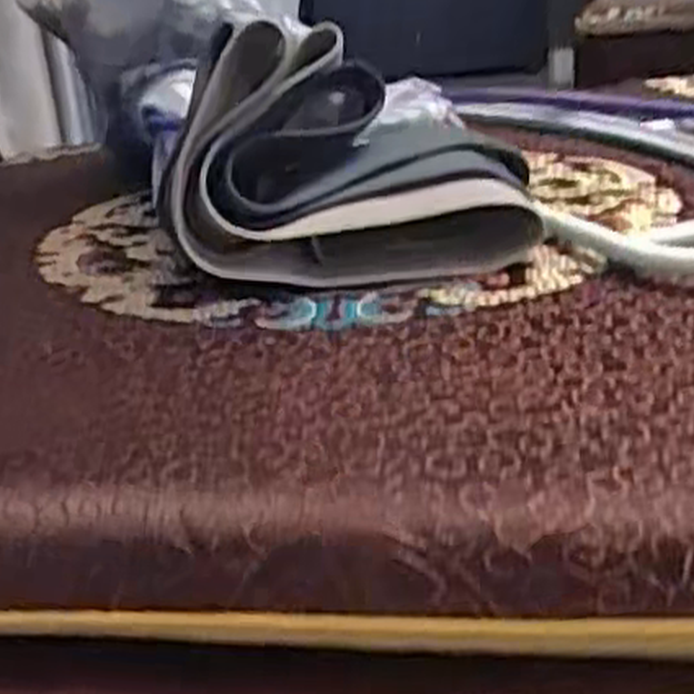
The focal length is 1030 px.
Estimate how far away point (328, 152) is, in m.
0.286
